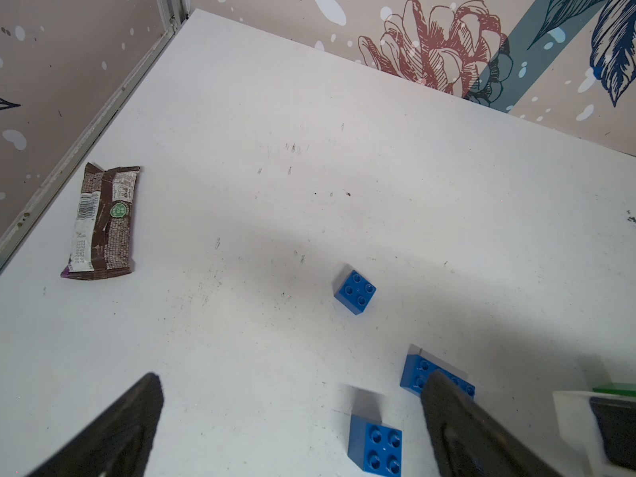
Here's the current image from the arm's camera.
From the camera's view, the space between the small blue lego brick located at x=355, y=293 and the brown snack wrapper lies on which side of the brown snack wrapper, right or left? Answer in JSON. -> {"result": "right"}
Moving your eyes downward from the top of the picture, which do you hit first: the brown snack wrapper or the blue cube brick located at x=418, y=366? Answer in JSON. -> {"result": "the brown snack wrapper"}
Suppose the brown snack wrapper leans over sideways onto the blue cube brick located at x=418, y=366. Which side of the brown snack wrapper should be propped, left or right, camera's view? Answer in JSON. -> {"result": "right"}
